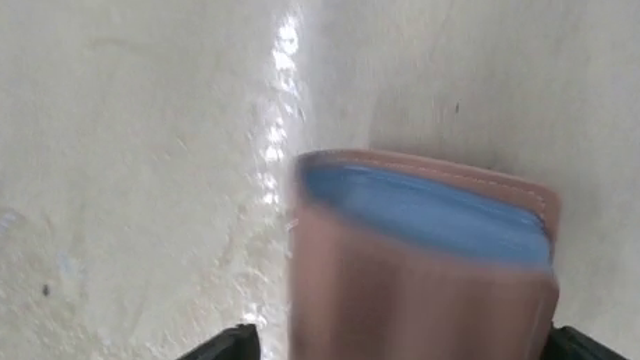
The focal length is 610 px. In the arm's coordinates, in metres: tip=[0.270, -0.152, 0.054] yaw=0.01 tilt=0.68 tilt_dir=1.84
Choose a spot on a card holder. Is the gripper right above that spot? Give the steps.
Card holder: pixel (425, 288)
Spot straight below the gripper: (402, 328)
Error right in the picture ≈ 0.009 m
Error up in the picture ≈ 0.016 m
Picture right, in the arm's axes = (cos(yaw), sin(yaw)) = (cos(0.01), sin(0.01)) = (1.000, 0.010)
Picture up, in the arm's axes = (-sin(yaw), cos(yaw)) = (-0.010, 1.000)
Move = error right × picture right + error up × picture up = 0.009 × (1.000, 0.010) + 0.016 × (-0.010, 1.000) = (0.009, 0.016) m
Goal = tip + move = (0.270, -0.152) + (0.009, 0.016) = (0.279, -0.136) m
Distance to move = √(0.009² + 0.016²) = 0.018 m
Lined up (within 0.02 m)? 0.018 < 0.02, so yes
